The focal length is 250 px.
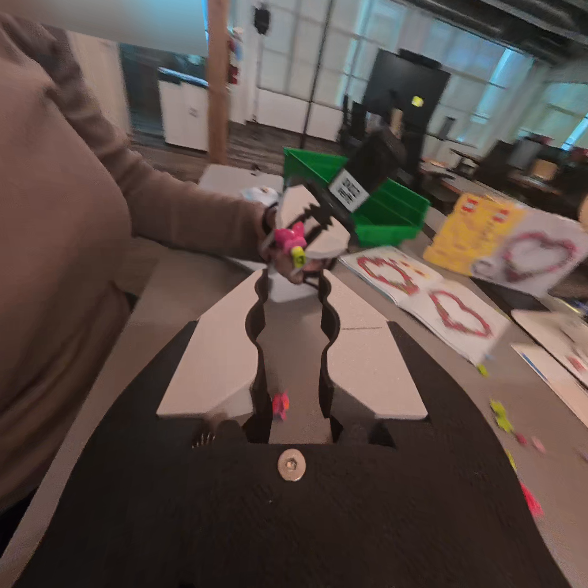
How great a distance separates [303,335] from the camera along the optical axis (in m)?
0.292

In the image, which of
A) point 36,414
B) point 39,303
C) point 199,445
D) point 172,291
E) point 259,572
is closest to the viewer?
point 259,572

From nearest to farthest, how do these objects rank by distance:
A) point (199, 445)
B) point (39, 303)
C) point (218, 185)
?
point (199, 445)
point (39, 303)
point (218, 185)

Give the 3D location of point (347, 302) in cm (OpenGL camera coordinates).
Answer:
(2.3, -0.4, -10.5)

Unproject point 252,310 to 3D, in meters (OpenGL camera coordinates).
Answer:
(-0.017, -0.007, -0.101)

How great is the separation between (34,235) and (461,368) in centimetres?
43.2

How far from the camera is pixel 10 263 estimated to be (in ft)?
0.509

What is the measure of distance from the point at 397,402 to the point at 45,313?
23.5 centimetres

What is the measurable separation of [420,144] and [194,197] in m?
2.421

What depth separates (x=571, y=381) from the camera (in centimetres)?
33.1

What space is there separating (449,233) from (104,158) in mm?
557

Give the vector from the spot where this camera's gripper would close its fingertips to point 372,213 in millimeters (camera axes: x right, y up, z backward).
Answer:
(196, 187, -461)

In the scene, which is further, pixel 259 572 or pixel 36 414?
pixel 36 414

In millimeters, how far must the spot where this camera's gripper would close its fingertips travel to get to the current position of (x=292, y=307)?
174

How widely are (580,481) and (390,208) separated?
19.85 inches

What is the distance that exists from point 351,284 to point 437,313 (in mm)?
137

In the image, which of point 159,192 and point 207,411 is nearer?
point 207,411

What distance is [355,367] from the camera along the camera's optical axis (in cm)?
7.6

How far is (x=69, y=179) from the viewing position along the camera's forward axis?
20.0 centimetres

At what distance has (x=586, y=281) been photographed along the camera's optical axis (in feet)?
9.726

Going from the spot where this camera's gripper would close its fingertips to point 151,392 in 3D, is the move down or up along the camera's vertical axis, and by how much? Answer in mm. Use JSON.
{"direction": "down", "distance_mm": 41}

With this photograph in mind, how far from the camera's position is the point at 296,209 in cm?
18.1

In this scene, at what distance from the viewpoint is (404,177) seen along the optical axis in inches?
94.00

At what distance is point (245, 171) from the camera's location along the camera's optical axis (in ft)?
2.320

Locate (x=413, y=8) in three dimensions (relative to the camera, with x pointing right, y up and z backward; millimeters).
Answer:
(2291, 5477, -4726)

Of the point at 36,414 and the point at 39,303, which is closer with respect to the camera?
the point at 39,303

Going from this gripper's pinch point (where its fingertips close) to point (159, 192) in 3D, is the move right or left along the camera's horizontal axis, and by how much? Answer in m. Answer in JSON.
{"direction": "left", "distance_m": 0.181}
